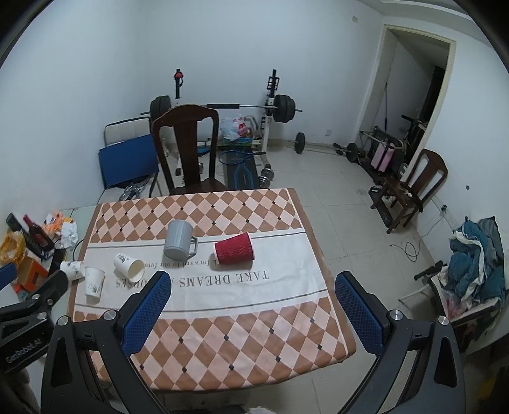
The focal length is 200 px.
If the red ribbed paper cup located at <235, 249> drifted to the right in the image, would it gain clearance from the white paper cup located at <131, 267>? Return JSON.
Answer:
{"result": "yes"}
Which side of centre, left or right, is the only one the white paper cup located at <131, 267> is present in? Return JSON.
Answer:
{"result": "left"}
